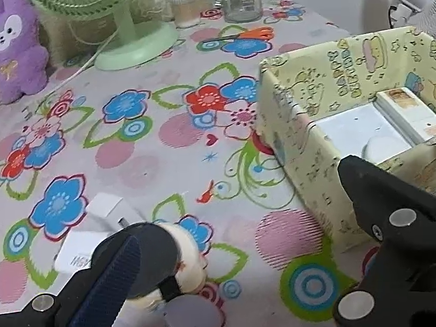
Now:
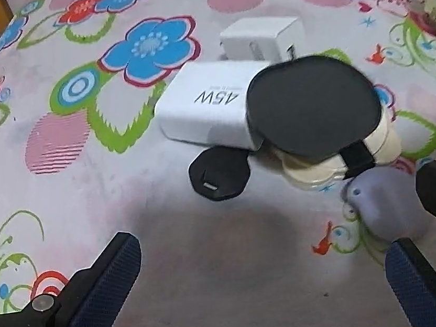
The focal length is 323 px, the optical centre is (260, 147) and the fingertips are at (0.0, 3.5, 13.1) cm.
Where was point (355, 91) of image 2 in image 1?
[160, 248]
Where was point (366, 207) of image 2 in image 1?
[172, 325]
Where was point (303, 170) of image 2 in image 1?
[136, 300]
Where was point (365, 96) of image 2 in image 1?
[168, 249]
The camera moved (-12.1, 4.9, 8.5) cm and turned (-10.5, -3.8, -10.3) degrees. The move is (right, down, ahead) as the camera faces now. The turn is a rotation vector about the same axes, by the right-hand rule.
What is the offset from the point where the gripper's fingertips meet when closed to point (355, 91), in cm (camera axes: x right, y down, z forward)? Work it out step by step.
Match in image 1: (160, 248)
Lens distortion: too large to triangulate
Depth by eye: about 16.4 cm
Right of the camera: about 5.0 cm
Down from the camera: about -3.0 cm
Offset = (right, down, depth) - fingertips = (5.0, -3.0, 16.4) - (0.0, 3.5, 13.1) = (5.0, -6.5, 3.3) cm
Would the fingertips close on that exact spot? no
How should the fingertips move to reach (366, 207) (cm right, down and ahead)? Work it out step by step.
Match in image 1: (172, 325)
Lens distortion: too large to triangulate
Depth by eye: about 14.4 cm
Right of the camera: about 5.0 cm
Down from the camera: about 2.8 cm
Offset = (right, down, depth) - fingertips = (5.0, 2.8, 14.4) - (0.0, 3.5, 13.1) = (5.0, -0.7, 1.3) cm
Would the fingertips close on that exact spot? maybe
